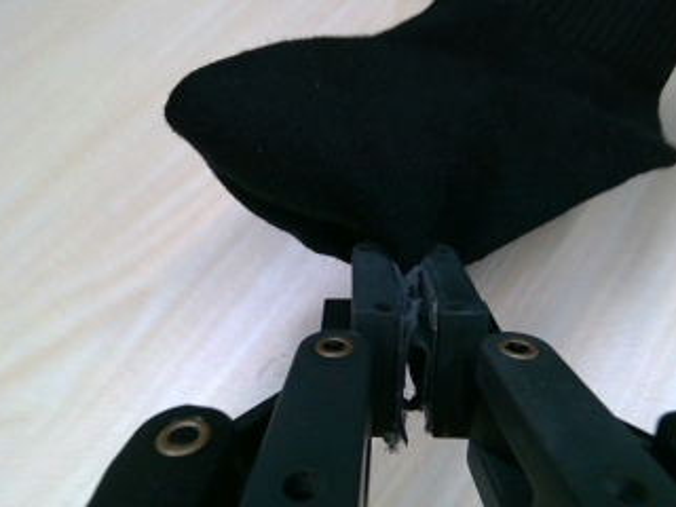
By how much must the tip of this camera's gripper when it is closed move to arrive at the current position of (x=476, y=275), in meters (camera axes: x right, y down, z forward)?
(0.036, 0.001, 0.055)

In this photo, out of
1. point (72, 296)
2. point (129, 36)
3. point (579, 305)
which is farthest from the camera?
point (129, 36)

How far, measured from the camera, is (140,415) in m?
0.16

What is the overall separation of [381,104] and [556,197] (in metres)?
0.06

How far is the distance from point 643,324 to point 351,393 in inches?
5.33

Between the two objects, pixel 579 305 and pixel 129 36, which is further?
pixel 129 36

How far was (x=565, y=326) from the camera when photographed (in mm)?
154

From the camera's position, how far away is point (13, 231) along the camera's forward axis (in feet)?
0.68

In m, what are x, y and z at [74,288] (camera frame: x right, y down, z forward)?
(-0.105, 0.014, 0.189)

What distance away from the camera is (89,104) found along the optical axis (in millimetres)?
245

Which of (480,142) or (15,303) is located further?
(15,303)

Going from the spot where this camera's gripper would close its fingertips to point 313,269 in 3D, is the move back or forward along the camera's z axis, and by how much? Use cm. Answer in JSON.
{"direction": "forward", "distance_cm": 6.6}

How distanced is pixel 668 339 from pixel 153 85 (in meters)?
0.26

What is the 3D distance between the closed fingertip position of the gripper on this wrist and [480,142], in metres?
0.04

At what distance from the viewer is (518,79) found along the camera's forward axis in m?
0.14

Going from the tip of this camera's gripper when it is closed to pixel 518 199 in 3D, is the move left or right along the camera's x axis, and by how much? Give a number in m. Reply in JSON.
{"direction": "right", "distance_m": 0.035}

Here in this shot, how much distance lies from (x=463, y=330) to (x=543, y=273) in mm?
104

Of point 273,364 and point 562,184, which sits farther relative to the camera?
point 273,364

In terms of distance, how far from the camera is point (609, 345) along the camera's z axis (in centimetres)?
14.9

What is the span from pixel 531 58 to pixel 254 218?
0.391 feet

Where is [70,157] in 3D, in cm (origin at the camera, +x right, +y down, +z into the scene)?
(-12.9, -4.6, 22.7)

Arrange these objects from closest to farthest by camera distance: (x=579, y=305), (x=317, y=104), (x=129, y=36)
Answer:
(x=317, y=104) → (x=579, y=305) → (x=129, y=36)

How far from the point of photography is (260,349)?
0.17 metres

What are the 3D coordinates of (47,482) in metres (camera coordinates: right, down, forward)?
(-0.094, 0.075, 0.153)

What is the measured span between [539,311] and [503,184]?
5.9 cm

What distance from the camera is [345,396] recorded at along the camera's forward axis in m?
0.06

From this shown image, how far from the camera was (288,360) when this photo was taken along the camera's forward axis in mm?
162
